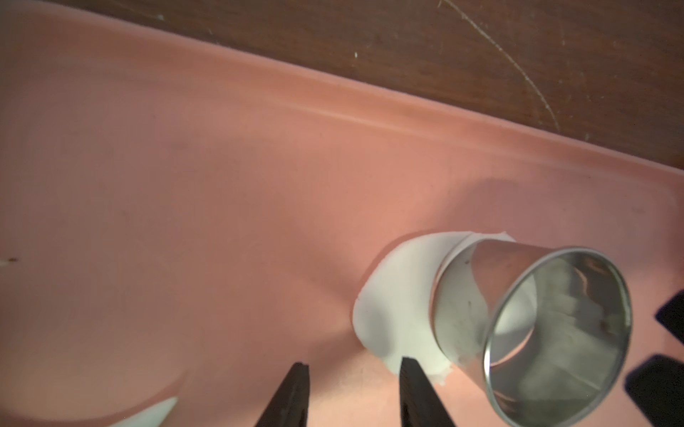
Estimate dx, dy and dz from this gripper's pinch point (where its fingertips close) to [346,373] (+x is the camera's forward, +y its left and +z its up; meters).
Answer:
(0.015, -0.002, -0.012)

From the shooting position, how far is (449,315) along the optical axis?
10.7cm

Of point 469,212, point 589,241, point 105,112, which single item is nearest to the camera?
point 105,112

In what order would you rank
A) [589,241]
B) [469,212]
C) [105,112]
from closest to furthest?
[105,112] < [469,212] < [589,241]

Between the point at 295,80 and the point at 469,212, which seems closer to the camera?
the point at 295,80

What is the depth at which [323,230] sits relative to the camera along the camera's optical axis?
0.341 feet

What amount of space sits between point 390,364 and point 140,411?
0.333ft

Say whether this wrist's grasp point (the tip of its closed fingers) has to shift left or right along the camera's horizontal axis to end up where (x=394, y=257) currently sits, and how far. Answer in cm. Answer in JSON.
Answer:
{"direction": "right", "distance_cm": 2.4}

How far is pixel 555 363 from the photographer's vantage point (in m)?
0.117

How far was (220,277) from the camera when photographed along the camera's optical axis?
93 millimetres

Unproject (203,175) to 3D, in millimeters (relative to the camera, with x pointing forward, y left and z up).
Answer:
(90, 52, 18)

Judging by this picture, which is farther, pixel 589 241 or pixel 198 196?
pixel 589 241

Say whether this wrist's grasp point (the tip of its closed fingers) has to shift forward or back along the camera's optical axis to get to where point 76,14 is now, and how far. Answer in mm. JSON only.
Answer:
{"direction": "back", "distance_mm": 21}

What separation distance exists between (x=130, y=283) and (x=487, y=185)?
6.43 inches

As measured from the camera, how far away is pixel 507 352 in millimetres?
130

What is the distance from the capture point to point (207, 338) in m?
0.093

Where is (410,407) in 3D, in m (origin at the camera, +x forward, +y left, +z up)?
(0.076, -0.022, -0.053)

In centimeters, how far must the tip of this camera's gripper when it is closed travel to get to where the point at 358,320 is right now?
1.9

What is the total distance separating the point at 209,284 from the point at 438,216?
0.348ft

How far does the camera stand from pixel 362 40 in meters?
0.105

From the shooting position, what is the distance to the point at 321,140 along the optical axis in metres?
0.102

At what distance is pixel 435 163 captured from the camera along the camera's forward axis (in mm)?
118

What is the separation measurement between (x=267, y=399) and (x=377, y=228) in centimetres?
8.3

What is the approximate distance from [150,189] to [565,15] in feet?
0.750

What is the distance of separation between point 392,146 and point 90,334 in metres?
0.134

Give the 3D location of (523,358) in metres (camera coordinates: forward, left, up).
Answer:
(0.127, -0.097, -0.065)

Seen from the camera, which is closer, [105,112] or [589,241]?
[105,112]
